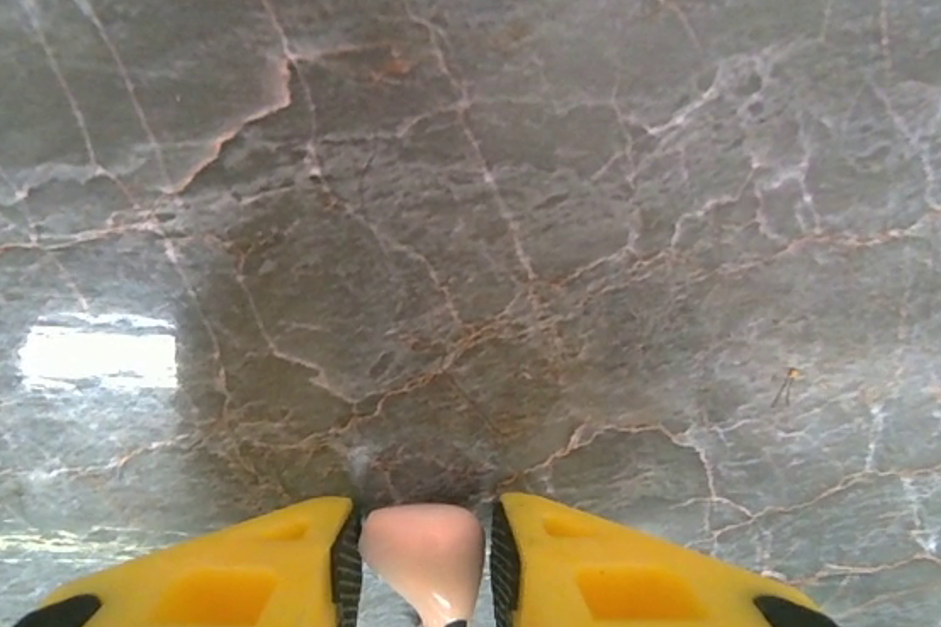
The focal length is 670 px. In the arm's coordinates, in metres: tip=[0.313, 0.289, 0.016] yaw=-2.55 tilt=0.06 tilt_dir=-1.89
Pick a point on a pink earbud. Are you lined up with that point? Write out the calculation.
Pink earbud: pixel (427, 549)
Where the gripper would land: (427, 523)
Gap right in the picture ≈ -0.001 m
Gap up in the picture ≈ 0.001 m
Picture right, in the arm's axes = (cos(yaw), sin(yaw)) = (cos(-2.55), sin(-2.55)) = (-0.830, -0.558)
Picture up, in the arm's axes = (-sin(yaw), cos(yaw)) = (0.558, -0.830)
Move = gap right × picture right + gap up × picture up = -0.001 × (-0.830, -0.558) + 0.001 × (0.558, -0.830) = (0.001, 0.000) m
Goal = tip + move = (0.313, 0.289) + (0.001, 0.000) = (0.314, 0.289) m
Distance to move = √(0.001² + 0.000²) = 0.001 m
Lined up (within 0.02 m)? 0.001 < 0.02, so yes
